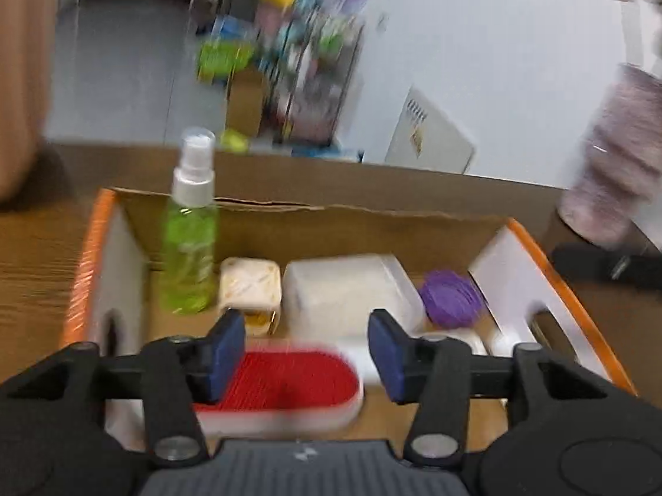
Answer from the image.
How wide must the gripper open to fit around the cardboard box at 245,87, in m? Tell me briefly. The true width of the cardboard box at 245,87 is 0.169 meters.
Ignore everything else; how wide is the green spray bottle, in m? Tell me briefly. Edge to edge, the green spray bottle spans 0.032 meters.
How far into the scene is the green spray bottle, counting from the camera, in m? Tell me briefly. Measured from the camera, the green spray bottle is 0.252 meters away.
